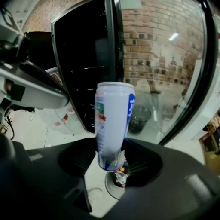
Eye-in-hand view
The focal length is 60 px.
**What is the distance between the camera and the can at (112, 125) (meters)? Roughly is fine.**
0.07 meters

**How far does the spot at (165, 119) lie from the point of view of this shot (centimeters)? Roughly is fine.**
71 centimeters

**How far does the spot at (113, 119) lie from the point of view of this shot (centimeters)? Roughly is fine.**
7 centimeters

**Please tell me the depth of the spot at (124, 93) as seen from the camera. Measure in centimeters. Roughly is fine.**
6 centimeters

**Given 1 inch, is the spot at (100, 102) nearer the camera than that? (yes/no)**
no

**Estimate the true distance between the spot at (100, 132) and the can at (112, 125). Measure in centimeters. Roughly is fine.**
2 centimeters

